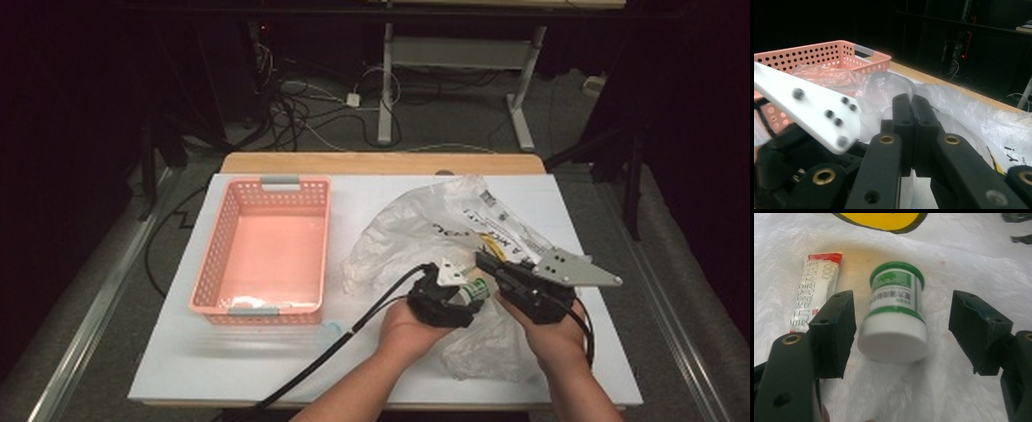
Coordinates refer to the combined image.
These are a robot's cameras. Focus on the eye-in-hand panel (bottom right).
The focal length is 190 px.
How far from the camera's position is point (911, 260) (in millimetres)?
177

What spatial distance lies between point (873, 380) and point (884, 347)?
0.025m

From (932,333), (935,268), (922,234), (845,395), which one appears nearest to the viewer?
(845,395)

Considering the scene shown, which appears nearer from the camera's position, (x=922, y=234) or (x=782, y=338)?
(x=782, y=338)

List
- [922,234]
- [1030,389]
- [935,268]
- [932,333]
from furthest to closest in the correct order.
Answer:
[922,234], [935,268], [932,333], [1030,389]

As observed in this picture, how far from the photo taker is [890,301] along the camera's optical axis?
10.3 cm

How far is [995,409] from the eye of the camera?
0.369 ft

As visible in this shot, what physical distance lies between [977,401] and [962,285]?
0.097 meters

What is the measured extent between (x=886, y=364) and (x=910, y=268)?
6.4 centimetres

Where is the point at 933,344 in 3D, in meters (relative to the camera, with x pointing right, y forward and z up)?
(0.028, 0.132, -0.019)

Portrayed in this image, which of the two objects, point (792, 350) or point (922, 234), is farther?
point (922, 234)

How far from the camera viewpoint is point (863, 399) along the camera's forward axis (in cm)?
10.8

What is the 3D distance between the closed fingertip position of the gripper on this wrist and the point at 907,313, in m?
0.008

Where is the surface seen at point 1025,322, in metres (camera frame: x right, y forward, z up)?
(0.108, 0.152, -0.004)

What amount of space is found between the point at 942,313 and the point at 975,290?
43mm

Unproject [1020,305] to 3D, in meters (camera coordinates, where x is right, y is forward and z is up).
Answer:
(0.110, 0.162, 0.010)

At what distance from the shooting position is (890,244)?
18.6cm

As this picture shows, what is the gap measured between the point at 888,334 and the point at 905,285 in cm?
3.5

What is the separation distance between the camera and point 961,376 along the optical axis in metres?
0.122

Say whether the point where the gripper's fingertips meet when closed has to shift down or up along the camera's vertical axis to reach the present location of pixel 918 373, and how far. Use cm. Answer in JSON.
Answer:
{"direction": "down", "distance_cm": 4.0}

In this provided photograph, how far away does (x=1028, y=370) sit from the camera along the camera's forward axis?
0.060 meters

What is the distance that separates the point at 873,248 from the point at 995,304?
0.120 m

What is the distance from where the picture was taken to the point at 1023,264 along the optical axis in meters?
0.195

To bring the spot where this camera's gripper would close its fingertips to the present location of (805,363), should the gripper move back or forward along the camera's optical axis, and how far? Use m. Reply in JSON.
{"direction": "back", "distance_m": 0.047}

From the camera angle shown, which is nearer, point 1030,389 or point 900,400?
point 1030,389

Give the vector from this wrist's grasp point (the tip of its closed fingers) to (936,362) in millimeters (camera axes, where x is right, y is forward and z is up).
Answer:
(24, 17, -34)

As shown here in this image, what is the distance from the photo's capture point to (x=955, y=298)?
0.104m
